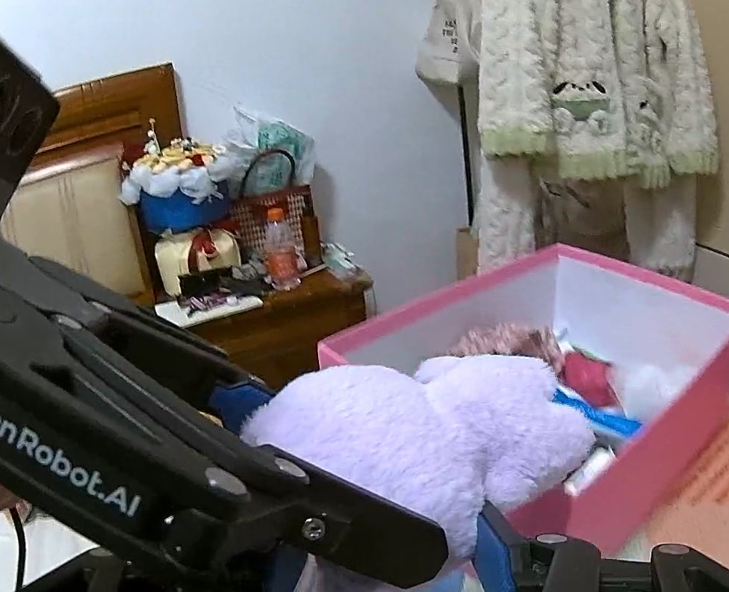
The spot at pixel [596, 498] from the spot at pixel [402, 36], distance in cm?

145

Straight-line distance, the spot at pixel [107, 12] to the spot at pixel [104, 49] in cm?

10

I want to know how far the spot at pixel [402, 36] is from the camera. (in cm)

143

hey which is further back, the spot at pixel [453, 159] or the spot at pixel [104, 49]

spot at pixel [453, 159]

